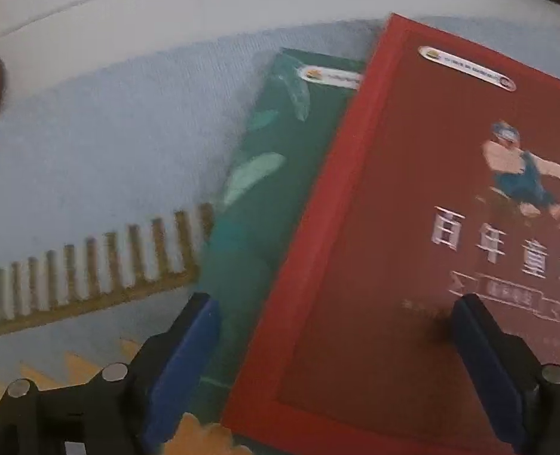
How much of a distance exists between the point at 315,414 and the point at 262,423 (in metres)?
0.017

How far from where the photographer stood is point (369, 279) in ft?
0.402

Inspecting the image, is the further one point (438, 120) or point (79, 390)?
point (438, 120)

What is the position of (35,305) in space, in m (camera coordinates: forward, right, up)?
(0.130, -0.106, -0.034)

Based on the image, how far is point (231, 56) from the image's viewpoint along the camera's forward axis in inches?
7.32

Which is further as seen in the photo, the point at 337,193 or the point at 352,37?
the point at 352,37

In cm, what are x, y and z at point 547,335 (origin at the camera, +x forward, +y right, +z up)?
(10.7, 9.8, -4.3)

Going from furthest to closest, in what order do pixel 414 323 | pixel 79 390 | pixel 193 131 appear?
1. pixel 193 131
2. pixel 414 323
3. pixel 79 390

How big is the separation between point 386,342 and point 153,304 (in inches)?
3.37

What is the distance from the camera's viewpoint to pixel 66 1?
0.212m

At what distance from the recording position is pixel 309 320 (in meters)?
0.118

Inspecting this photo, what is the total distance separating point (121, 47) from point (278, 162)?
132 mm

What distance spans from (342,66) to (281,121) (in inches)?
2.00

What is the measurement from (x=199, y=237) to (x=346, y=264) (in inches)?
2.31

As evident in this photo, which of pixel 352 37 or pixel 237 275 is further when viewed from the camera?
pixel 352 37

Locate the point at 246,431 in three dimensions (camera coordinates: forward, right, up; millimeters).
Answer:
(105, -13, -65)

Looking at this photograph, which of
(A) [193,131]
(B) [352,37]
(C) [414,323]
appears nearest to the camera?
(C) [414,323]

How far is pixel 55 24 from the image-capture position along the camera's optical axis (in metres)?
0.203

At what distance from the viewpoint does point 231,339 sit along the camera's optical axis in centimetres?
12.4

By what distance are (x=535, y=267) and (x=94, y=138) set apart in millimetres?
207

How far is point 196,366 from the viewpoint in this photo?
0.327 ft

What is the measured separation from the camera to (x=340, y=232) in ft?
0.427

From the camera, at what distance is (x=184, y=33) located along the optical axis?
0.639 feet
